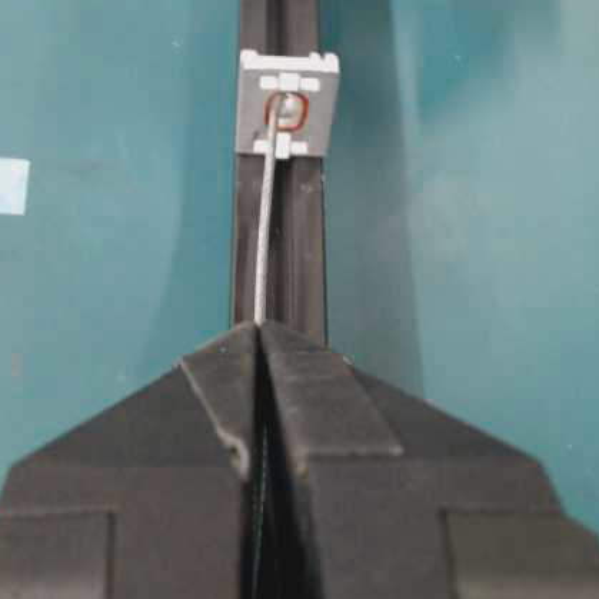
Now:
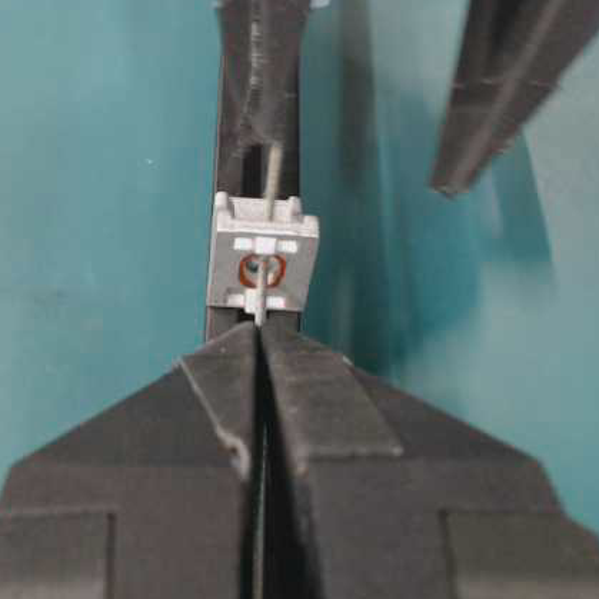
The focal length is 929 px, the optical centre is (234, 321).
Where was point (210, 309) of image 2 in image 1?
[239, 157]
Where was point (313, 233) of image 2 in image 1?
[334, 70]
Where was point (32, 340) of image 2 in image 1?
[72, 207]
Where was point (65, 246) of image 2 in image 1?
[99, 123]
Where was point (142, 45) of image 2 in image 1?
out of view
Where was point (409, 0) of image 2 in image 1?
out of view
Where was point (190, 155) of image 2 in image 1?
[216, 38]
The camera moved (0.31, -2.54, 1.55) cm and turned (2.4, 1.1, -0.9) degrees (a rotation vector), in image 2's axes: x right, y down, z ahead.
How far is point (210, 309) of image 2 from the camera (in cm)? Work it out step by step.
Match in image 1: (239, 157)
Lens distortion: small
Without the rotation = (239, 157) rotated by (-2.4, -1.1, 0.9) degrees = (223, 197)
Disparity in y = 197 - 309 = -112 px
Pixels from centre = 197 - 321 = -124 px
Depth = (focal length * move down - pixels from centre * move ahead) / disparity = (929 * (-2.54) - (-124) * 1.55) / (-112) = (-2359.66 - (-192.2)) / (-112) = -2167.46 / (-112) = 19.4 cm
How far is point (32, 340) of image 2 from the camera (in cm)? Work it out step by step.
Match in image 1: (72, 207)
Lens distortion: small
Without the rotation = (72, 207) rotated by (-2.4, -1.1, 0.9) degrees = (56, 243)
Disparity in y = 243 - 340 = -97 px
Pixels from centre = 243 - 321 = -78 px
Depth = (focal length * move down - pixels from centre * move ahead) / disparity = (929 * (-2.54) - (-78) * 1.55) / (-97) = (-2359.66 - (-120.9)) / (-97) = -2238.76 / (-97) = 23.1 cm
